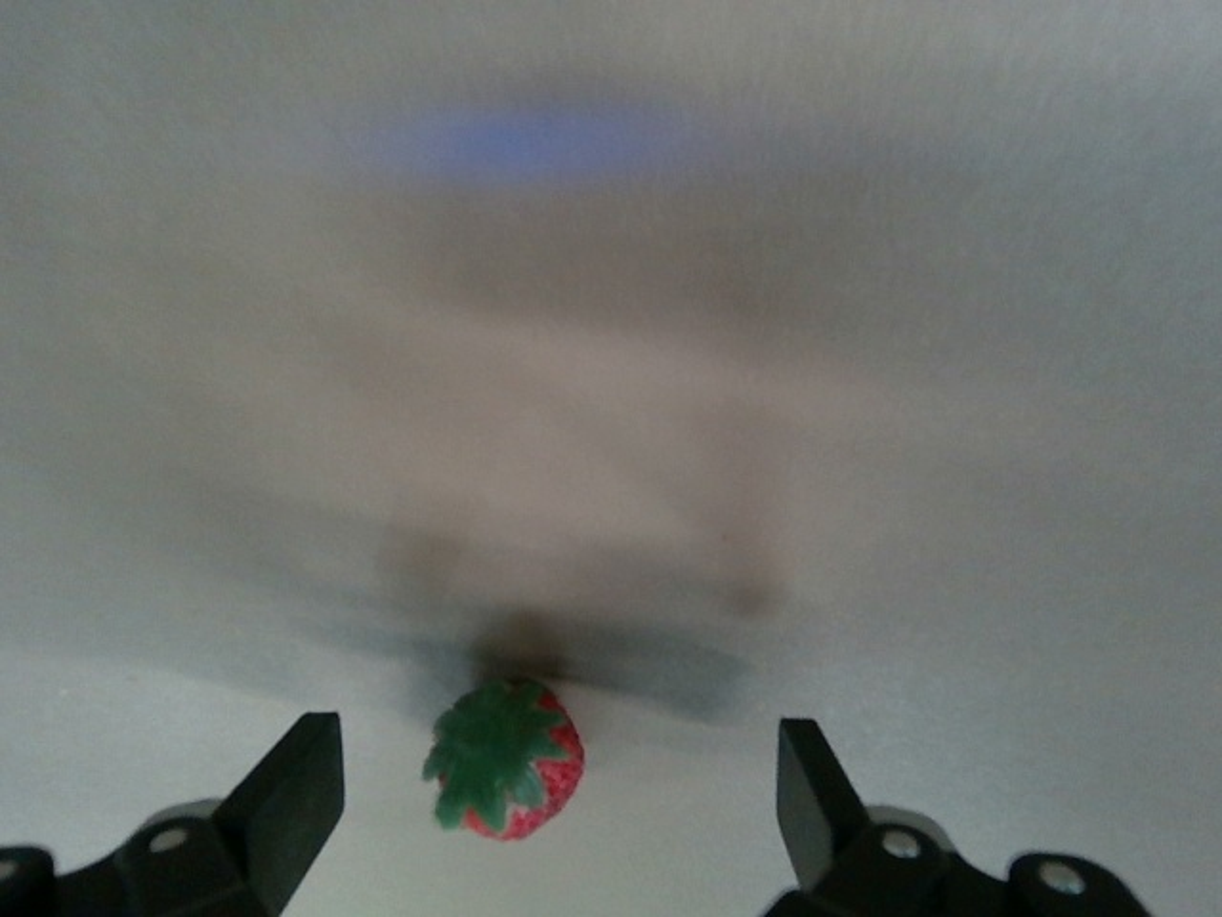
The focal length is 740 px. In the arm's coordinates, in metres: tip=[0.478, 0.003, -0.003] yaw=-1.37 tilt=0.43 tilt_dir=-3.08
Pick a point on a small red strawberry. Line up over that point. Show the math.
Small red strawberry: at (506, 759)
Spot straight below the gripper: (567, 730)
Gap right in the image ≈ -0.010 m
Gap up in the image ≈ 0.013 m (measured parallel to the ground, though from here the point appears below the landing spot)
Image right, in the arm's axes = (cos(yaw), sin(yaw)) = (cos(-1.37), sin(-1.37)) = (0.199, -0.980)
Image up, in the arm's axes = (-sin(yaw), cos(yaw)) = (0.980, 0.199)
Move = gap right × image right + gap up × image up = -0.010 × (0.199, -0.980) + 0.013 × (0.980, 0.199) = (0.011, 0.012) m
Target = tip + move = (0.478, 0.003) + (0.011, 0.012) = (0.489, 0.015) m
Length of the move = √(0.011² + 0.012²) = 0.016 m
Lined up before moving (within 0.02 m)? 0.016 < 0.02, so yes
